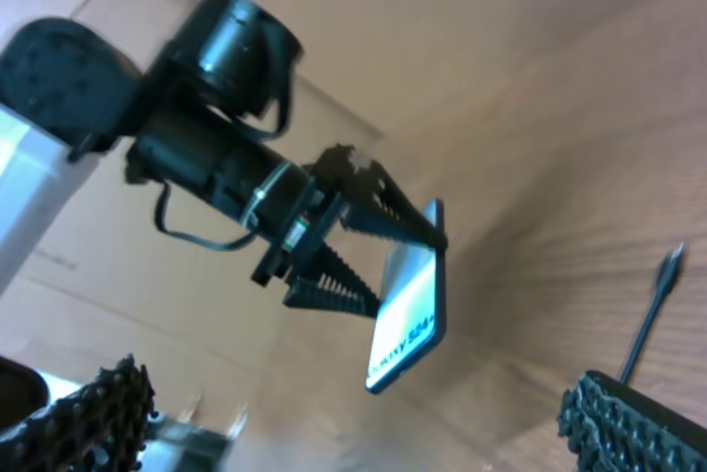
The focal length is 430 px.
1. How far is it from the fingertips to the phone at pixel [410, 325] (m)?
About 0.161 m
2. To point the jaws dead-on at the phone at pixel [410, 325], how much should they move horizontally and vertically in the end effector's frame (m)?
Right by 0.023 m, down by 0.084 m
